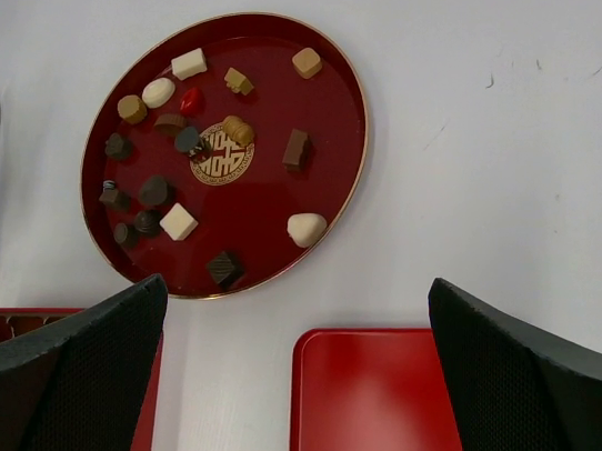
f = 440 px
[request] For this image, determine the depth of the lid @ 380,414.
a: 33 centimeters
b: 58 centimeters
[reply] a
[request] Estimate the real-world distance between the plate @ 280,92 and the lid @ 380,414.
a: 22 centimeters
b: 31 centimeters
[reply] b
[request] Next, the distance between the spot at 126,6 and the spot at 121,447.
a: 58 centimeters
b: 33 centimeters
[reply] a
[request] Depth difference? the spot at 584,282 vs. the spot at 74,350.
a: 39 centimeters
b: 68 centimeters
c: 23 centimeters
d: 13 centimeters
[reply] c
[request] Of the two, the spot at 121,447 and the plate @ 280,92, which one is farther back?
a: the spot at 121,447
b: the plate @ 280,92
[reply] b
[request] Please report the distance between the lens and the spot at 126,6.
a: 116 centimeters
b: 55 centimeters
[reply] b
[request] How far would I have to move to get from the spot at 600,136 to the spot at 74,350 in a straight line?
a: 21 centimeters
b: 40 centimeters
[reply] b
[request] How much distance lies between the spot at 584,282 and the spot at 510,383, point to point?
a: 6 centimeters
b: 13 centimeters
c: 28 centimeters
[reply] c
